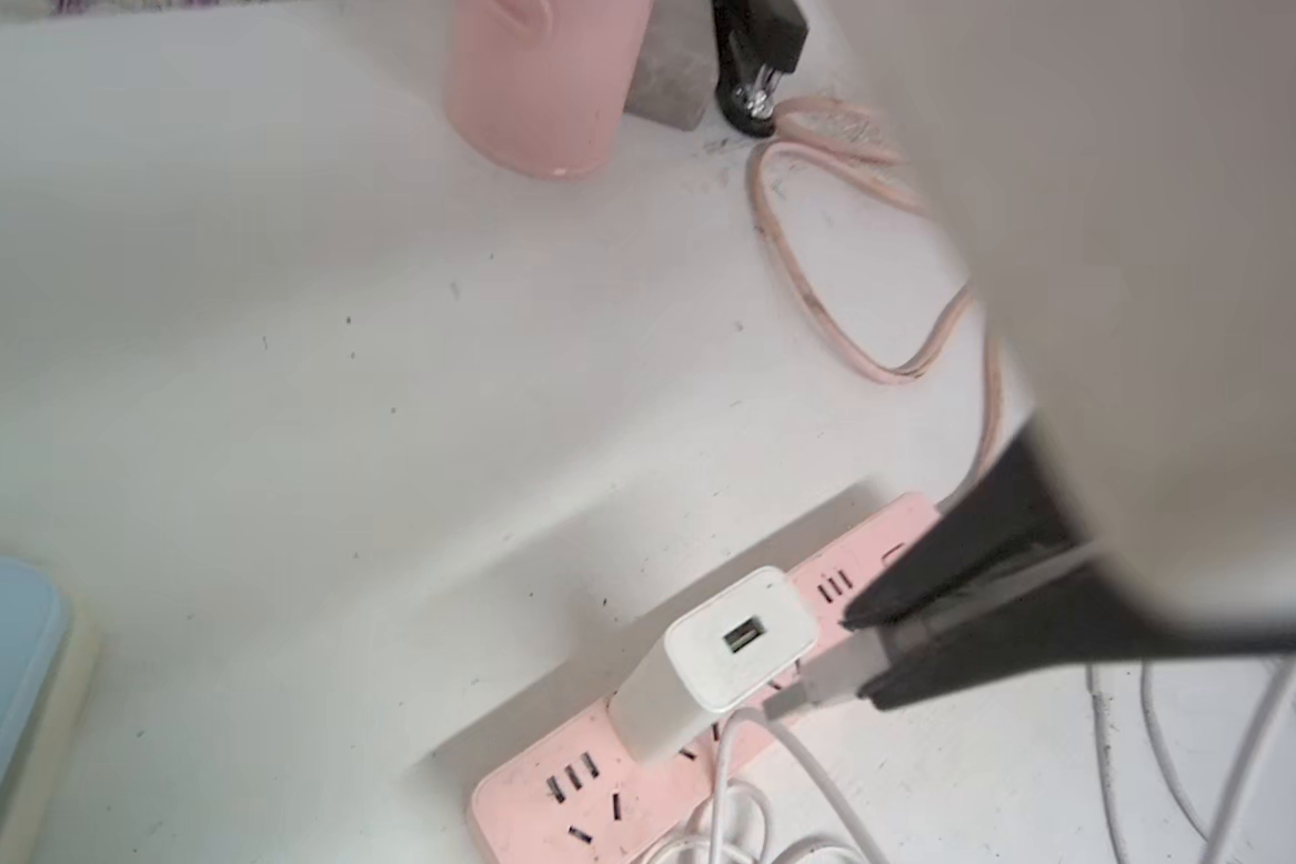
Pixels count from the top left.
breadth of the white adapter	2.6 cm
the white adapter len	6.9 cm
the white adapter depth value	20.8 cm
